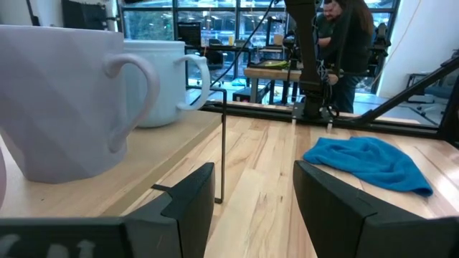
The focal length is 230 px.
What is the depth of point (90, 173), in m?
0.166
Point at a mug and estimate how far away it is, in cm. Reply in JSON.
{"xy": [66, 125], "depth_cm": 14.5}
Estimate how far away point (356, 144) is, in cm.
54.7
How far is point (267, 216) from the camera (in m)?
0.345
